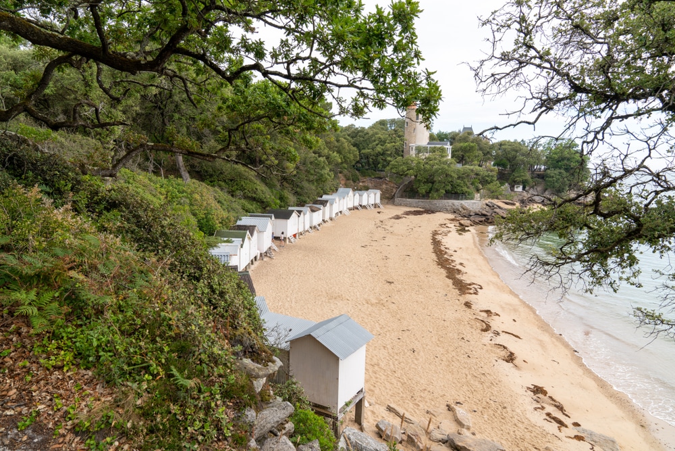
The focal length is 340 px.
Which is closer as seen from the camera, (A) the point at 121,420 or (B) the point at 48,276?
(A) the point at 121,420

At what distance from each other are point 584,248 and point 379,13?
17.8ft

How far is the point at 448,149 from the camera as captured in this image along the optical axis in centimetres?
6153

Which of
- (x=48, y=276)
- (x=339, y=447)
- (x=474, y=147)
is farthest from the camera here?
(x=474, y=147)

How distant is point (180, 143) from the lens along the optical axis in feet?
22.2

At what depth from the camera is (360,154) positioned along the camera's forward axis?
217ft

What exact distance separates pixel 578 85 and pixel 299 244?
78.6ft

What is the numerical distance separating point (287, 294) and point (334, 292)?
2.58 meters

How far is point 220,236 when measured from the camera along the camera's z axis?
1861 centimetres

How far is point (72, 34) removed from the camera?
23.7 feet

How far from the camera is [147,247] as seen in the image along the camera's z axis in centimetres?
702

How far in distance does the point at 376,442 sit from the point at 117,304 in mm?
5732

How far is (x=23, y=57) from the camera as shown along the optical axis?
61.8ft

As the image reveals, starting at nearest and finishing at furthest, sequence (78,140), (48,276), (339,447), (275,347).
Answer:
(48,276) < (339,447) < (275,347) < (78,140)

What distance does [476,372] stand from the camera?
42.1ft

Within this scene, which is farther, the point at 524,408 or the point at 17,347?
the point at 524,408

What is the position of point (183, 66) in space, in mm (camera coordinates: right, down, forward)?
(-3748, -3872, 8391)

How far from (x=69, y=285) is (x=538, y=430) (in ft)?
41.0

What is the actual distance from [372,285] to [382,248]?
372 inches

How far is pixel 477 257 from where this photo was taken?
2933 centimetres

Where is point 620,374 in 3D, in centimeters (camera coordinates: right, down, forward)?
(1183, 623, 1437)

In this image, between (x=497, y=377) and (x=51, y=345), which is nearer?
(x=51, y=345)

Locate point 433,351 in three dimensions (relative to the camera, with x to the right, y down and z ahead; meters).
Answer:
(3.87, 5.08, 13.92)
